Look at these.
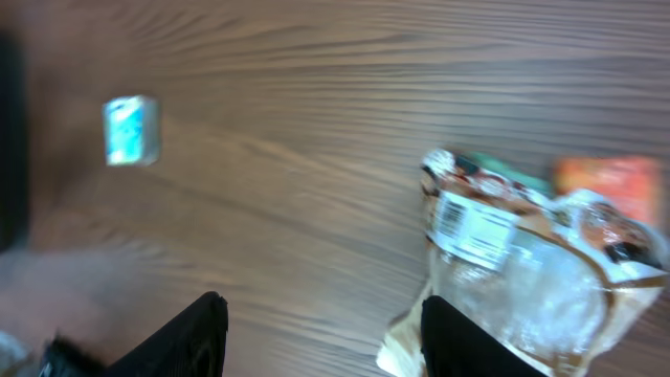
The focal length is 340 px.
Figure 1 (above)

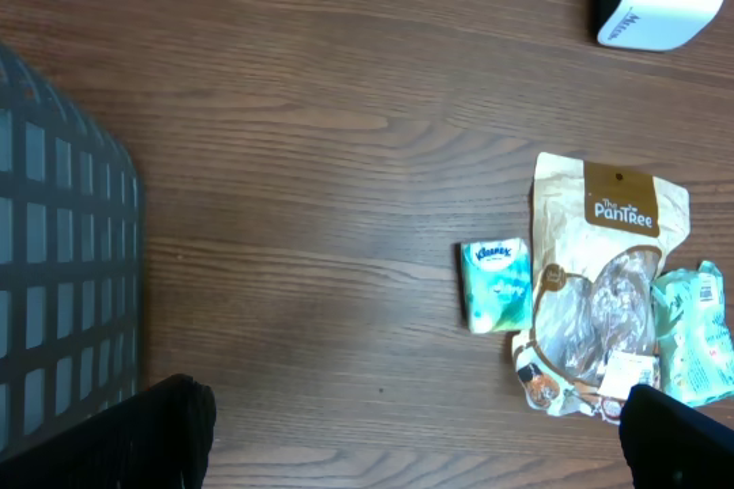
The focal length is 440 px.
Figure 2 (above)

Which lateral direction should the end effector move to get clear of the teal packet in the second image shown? left
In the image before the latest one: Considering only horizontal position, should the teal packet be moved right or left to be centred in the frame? right
